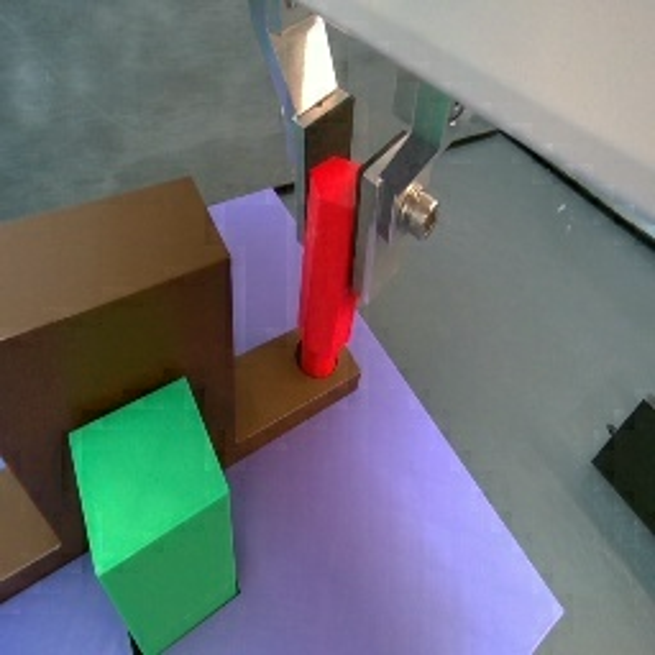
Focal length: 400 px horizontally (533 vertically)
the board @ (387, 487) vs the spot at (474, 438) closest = board @ (387, 487)
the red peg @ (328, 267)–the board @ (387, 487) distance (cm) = 7
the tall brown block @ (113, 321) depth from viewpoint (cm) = 9
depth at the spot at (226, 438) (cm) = 15
